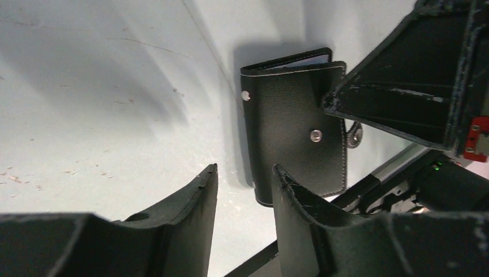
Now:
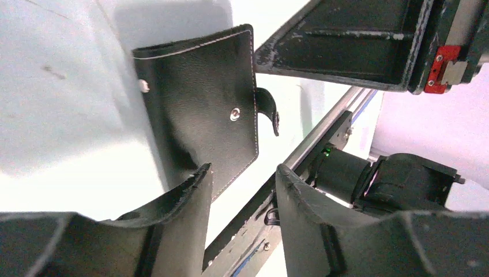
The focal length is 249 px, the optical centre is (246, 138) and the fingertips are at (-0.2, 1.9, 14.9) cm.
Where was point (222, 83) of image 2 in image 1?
[307, 105]
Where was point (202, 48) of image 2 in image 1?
[296, 74]
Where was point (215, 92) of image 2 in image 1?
[300, 111]
